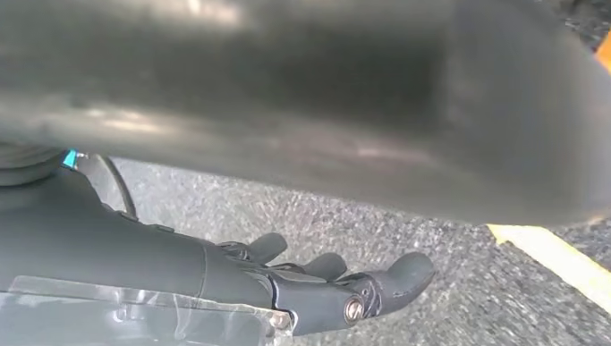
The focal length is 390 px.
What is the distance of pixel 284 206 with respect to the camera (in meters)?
0.993

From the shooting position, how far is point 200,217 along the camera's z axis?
1375 mm

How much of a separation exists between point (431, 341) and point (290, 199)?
18.53 inches

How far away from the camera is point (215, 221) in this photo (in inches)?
50.83

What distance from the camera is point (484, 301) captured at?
1.888ft

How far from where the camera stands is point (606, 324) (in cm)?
45.5

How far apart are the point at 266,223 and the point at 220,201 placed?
277mm

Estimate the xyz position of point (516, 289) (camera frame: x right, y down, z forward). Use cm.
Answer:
(30.5, 16.8, 54.0)

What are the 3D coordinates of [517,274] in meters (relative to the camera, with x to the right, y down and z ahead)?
(0.307, 0.146, 0.539)

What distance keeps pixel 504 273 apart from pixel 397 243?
7.85 inches

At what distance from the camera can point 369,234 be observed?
0.763 meters

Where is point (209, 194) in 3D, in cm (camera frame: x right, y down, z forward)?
(-32.4, 7.3, 133.8)

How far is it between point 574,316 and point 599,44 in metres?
0.363

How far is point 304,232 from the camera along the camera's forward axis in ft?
3.033

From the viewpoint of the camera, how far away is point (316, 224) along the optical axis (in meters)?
0.891

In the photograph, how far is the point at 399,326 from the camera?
69.3cm
